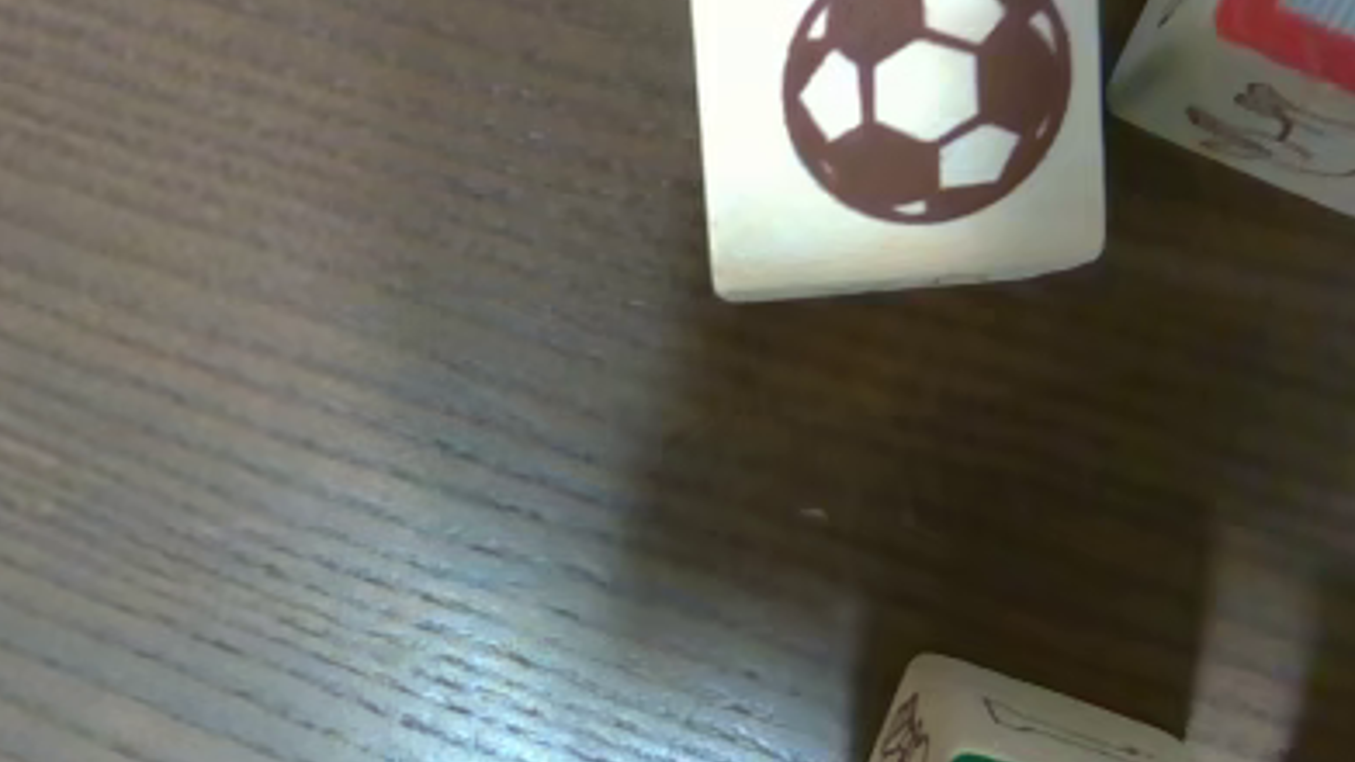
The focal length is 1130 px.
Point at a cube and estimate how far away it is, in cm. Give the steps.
Pixel: (892, 5)
Endpoints: (701, 96), (1095, 66)
Size in the image = √((1095 - 701)² + (96 - 66)²) = 395 px
Physical size ≈ 2.9 cm
Depth = focal length × physical size / size in the image = 1130 × 2.9 / 395 = 8.3 cm
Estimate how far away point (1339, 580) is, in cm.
11.2
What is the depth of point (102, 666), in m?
0.14
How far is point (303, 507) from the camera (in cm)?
13.3
